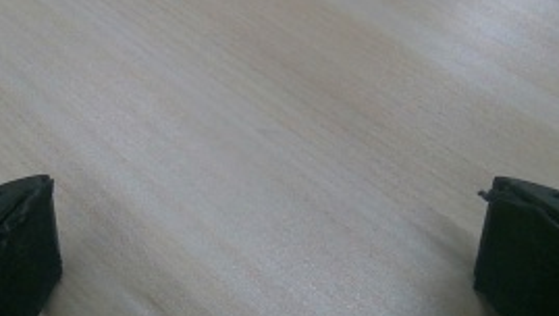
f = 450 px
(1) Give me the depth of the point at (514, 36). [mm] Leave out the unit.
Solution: 141
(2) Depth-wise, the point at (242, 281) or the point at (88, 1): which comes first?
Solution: point at (242, 281)
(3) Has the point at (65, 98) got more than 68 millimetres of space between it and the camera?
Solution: yep
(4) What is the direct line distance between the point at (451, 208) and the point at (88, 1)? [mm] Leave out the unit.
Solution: 117
